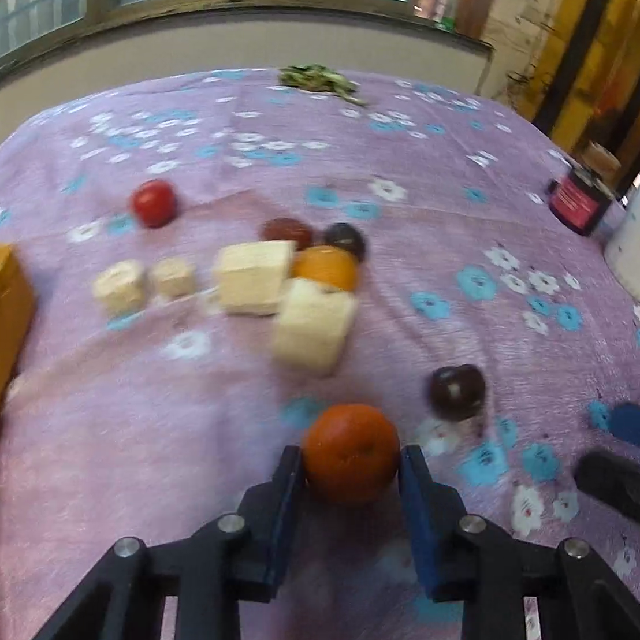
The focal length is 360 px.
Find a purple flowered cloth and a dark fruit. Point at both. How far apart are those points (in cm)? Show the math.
Purple flowered cloth: pixel (141, 423), depth ≈ 13.0 cm
Dark fruit: pixel (456, 389), depth ≈ 14.4 cm
Difference in the image plane ≈ 13.3 cm
Depth difference = 14.4 - 13.0 = 1.4 cm
Total distance = sqrt(difference in the image plane^2 + depth difference^2) = sqrt(13.3^2 + 1.4^2) = 13.4 cm
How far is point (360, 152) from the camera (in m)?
0.276
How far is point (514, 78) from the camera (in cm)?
93.6
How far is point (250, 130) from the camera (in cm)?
27.6
